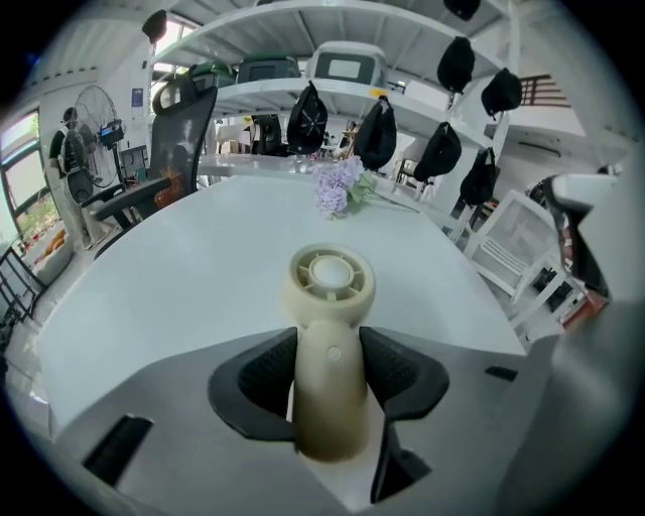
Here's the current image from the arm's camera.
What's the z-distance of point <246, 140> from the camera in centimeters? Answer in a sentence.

It's 203.3 cm away.

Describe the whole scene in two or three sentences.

A gripper with black fingers holds a cream handheld device over a white table in a bright indoor space. Flowers lie on the table, and black caps hang from white shelving behind it. An office chair, a standing fan and a person are on the left, with white chairs on the right.

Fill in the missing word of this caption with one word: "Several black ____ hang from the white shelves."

Caps

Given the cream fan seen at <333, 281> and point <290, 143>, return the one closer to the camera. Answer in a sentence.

I'd say the cream fan seen at <333, 281>.

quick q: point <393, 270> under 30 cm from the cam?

Yes.

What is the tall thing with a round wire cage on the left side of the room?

A standing fan

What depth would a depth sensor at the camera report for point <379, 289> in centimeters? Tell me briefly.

Around 15.5 cm.

